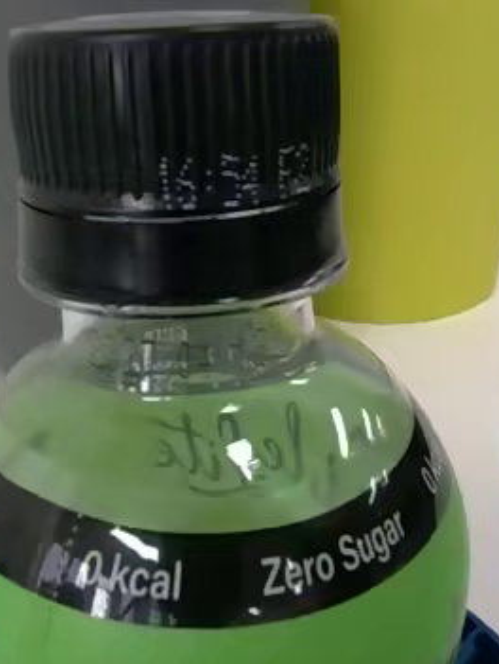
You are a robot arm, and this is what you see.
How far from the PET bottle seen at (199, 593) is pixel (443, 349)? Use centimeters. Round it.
39cm
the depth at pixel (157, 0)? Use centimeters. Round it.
26cm
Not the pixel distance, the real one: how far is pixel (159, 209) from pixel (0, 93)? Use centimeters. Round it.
23cm
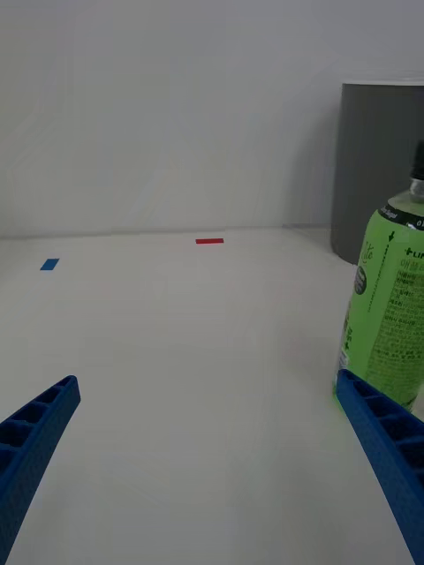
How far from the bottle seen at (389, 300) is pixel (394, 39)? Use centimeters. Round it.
45cm
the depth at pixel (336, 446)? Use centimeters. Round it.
25cm
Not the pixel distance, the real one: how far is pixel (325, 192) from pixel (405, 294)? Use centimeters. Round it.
41cm
